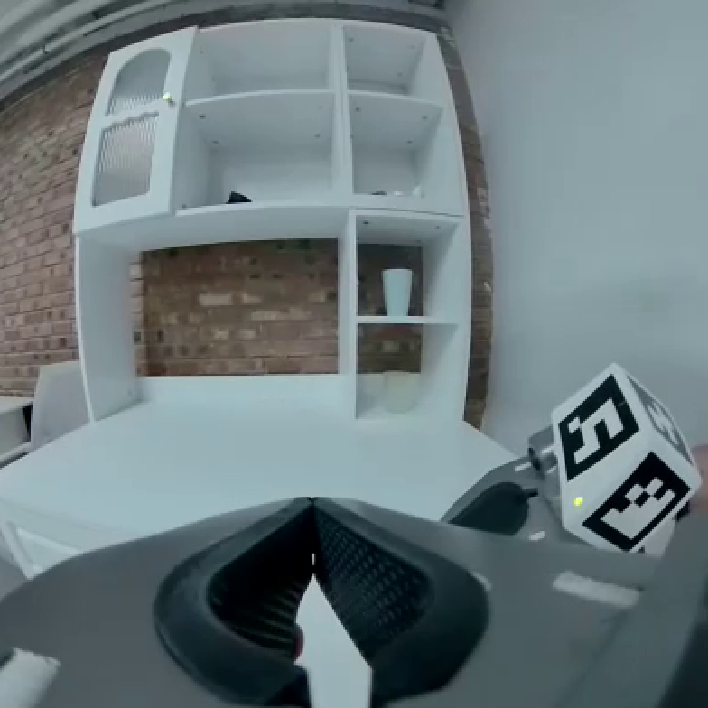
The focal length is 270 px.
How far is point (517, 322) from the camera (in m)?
0.810
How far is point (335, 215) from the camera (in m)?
0.599
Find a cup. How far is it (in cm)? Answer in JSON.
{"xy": [396, 291], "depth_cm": 67.5}
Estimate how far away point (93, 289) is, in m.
0.608
